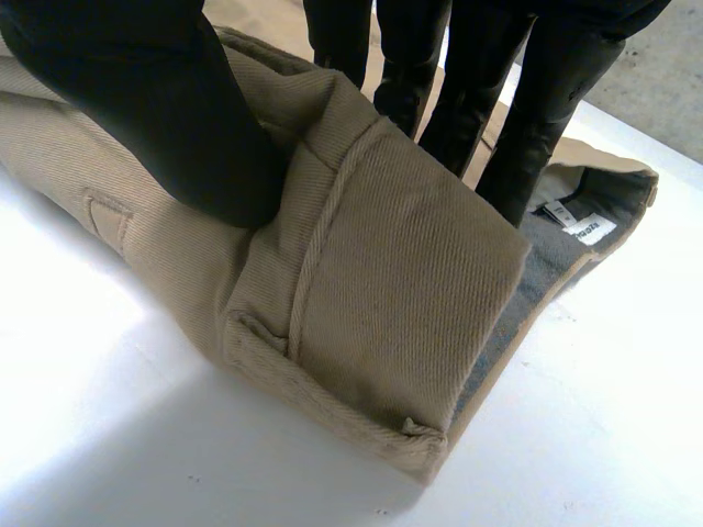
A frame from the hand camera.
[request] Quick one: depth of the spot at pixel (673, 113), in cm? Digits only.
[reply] 57.9
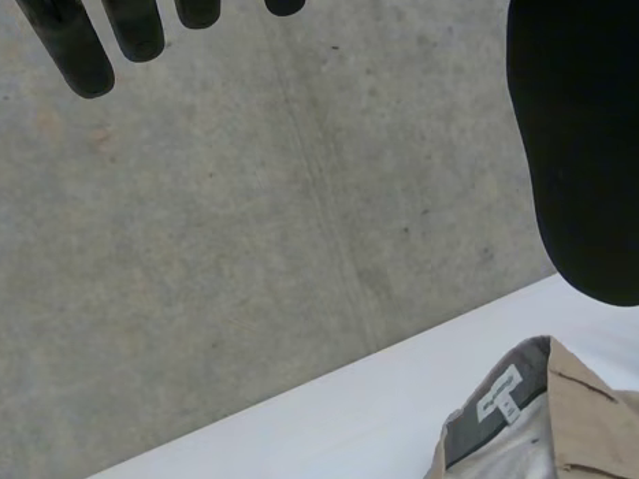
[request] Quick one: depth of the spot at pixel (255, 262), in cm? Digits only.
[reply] 72.7
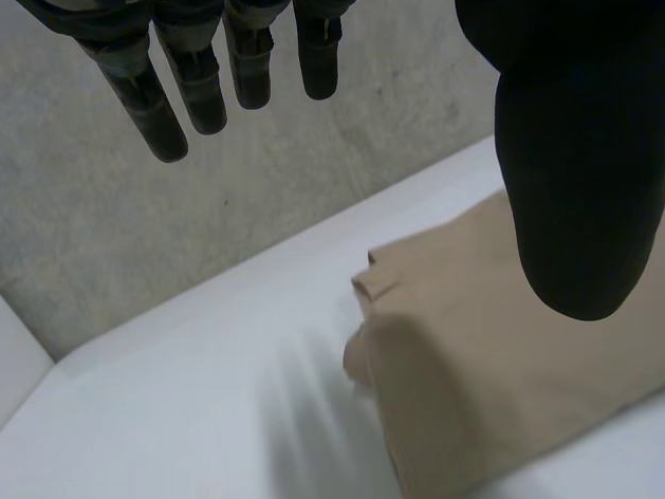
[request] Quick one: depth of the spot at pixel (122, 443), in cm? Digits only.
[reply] 32.1
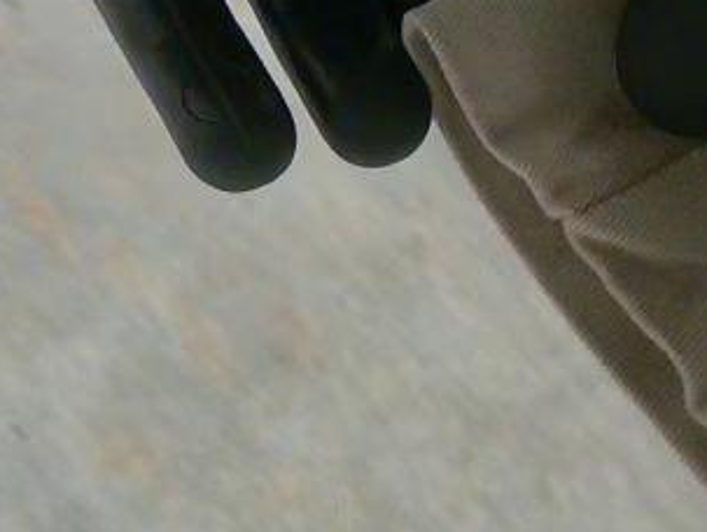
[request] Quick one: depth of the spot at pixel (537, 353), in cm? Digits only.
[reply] 69.5
